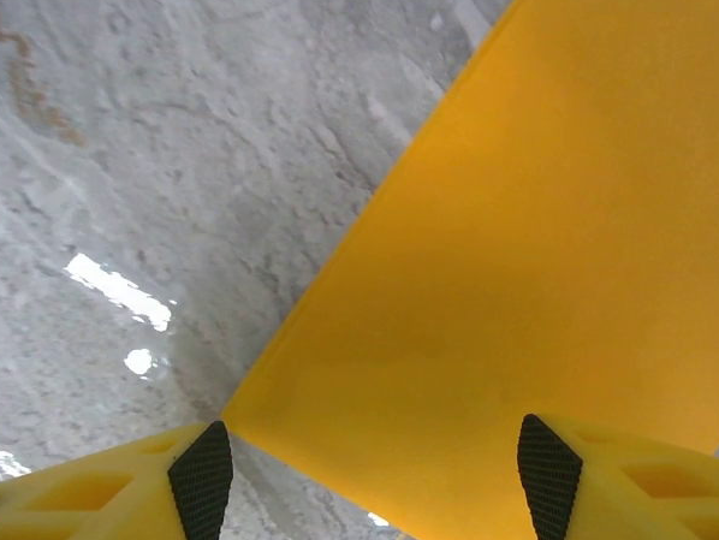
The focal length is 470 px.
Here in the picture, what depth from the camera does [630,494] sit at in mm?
61

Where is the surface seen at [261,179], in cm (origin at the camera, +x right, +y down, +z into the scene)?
(-2.0, -1.8, 9.4)

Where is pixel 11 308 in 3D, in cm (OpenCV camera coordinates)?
(-7.2, 0.8, 9.8)

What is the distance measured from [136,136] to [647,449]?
0.106 meters

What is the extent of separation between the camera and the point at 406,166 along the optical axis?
9.4 centimetres

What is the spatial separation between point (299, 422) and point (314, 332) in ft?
0.070

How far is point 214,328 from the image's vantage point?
100mm

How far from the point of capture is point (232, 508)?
4.29 inches

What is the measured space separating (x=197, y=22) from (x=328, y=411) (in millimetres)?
83

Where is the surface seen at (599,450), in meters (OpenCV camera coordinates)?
(0.038, 0.028, 0.073)

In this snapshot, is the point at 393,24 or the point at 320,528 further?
the point at 320,528

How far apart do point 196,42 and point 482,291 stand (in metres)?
0.075

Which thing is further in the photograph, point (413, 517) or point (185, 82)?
point (413, 517)

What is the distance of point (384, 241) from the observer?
9.7cm

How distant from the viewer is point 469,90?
0.091 metres

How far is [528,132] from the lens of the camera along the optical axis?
93mm

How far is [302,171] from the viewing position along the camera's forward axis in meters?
0.094

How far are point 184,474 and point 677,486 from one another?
0.248ft

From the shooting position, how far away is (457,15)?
0.089 meters

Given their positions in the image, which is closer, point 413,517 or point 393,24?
point 393,24

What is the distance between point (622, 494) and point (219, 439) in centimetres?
6.8
